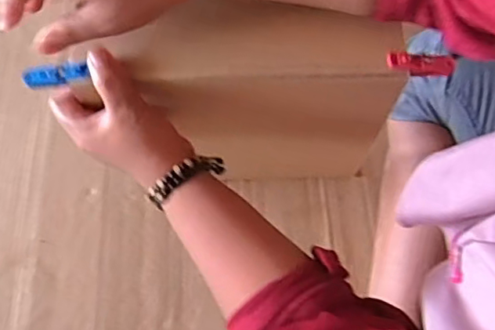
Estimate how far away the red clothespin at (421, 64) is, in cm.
44.5
